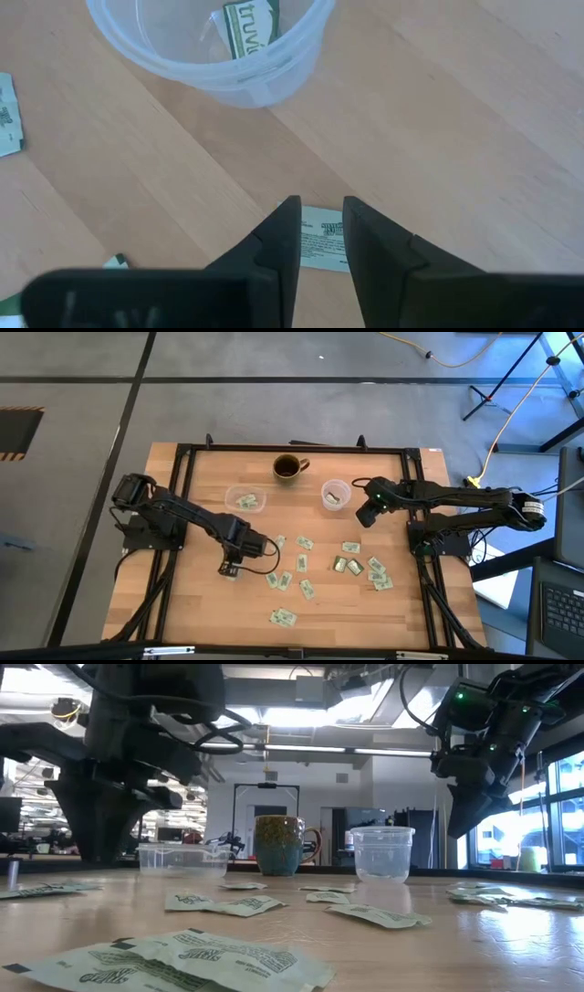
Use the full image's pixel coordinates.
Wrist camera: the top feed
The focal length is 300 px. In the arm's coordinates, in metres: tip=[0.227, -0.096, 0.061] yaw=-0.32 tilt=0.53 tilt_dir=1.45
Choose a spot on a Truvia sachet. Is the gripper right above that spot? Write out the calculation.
Truvia sachet: at (248, 22)
Spot straight below the gripper: (321, 212)
Offset right in the image ≈ -0.047 m
Offset up in the image ≈ 0.125 m
Image right, in the arm's axes = (cos(yaw), sin(yaw)) = (cos(-0.32), sin(-0.32)) = (0.949, -0.315)
Image up, in the arm's axes = (-sin(yaw), cos(yaw)) = (0.315, 0.949)
Move = offset right × image right + offset up × image up = -0.047 × (0.949, -0.315) + 0.125 × (0.315, 0.949) = (-0.005, 0.133) m
Goal = tip + move = (0.227, -0.096) + (-0.005, 0.133) = (0.222, 0.037) m
Length of the move = √((-0.005)² + 0.133²) = 0.133 m
Lined up (within 0.02 m)? 0.133 ≥ 0.02, so no
